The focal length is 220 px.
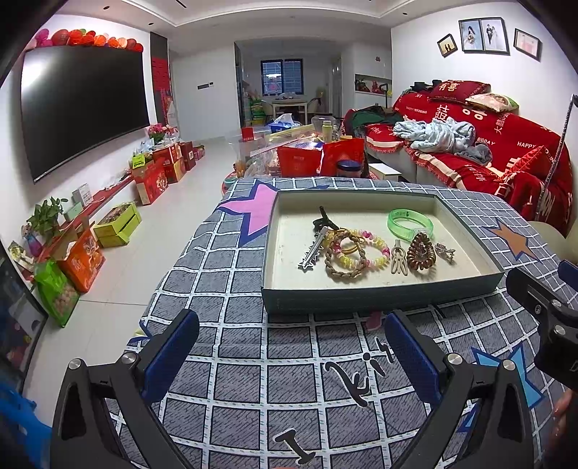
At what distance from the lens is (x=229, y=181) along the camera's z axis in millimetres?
965

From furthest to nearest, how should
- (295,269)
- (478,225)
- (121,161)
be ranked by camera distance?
(121,161)
(478,225)
(295,269)

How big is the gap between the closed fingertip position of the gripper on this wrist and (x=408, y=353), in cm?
7.3

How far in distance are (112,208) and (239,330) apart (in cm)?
190.7

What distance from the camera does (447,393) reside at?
0.045 metres

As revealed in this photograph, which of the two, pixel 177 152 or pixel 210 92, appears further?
pixel 210 92

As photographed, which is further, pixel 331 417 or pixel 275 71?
pixel 275 71

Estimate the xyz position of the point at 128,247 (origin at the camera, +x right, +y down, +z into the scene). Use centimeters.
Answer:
(-114.8, 0.1, 126.1)

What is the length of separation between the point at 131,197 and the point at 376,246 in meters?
2.183

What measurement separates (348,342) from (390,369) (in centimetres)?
4.5

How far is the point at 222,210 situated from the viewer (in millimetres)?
376

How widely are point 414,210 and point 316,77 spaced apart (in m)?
6.069

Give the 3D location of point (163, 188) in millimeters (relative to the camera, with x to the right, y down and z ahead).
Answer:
(-1340, -616, 2009)

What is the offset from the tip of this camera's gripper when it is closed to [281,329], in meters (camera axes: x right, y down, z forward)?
(-0.009, 0.040, 0.062)

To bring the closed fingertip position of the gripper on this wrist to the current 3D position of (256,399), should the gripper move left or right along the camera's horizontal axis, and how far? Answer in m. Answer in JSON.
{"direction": "left", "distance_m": 0.027}

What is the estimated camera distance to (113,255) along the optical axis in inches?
46.92

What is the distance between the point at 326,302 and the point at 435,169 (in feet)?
4.671

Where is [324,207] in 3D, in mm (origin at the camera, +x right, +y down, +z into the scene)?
(53, -65, 355)

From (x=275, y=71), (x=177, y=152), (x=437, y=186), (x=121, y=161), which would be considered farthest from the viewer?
(x=275, y=71)

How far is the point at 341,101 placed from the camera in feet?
14.469

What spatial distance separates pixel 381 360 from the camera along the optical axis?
6.28 inches

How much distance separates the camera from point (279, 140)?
1008mm

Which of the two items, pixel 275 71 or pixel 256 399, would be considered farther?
pixel 275 71

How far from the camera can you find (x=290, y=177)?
0.791m

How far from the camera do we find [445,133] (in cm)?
113.4

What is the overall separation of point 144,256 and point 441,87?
2.967m

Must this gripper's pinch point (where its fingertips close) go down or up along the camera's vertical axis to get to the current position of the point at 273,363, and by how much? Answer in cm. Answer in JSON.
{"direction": "down", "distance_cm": 6.0}
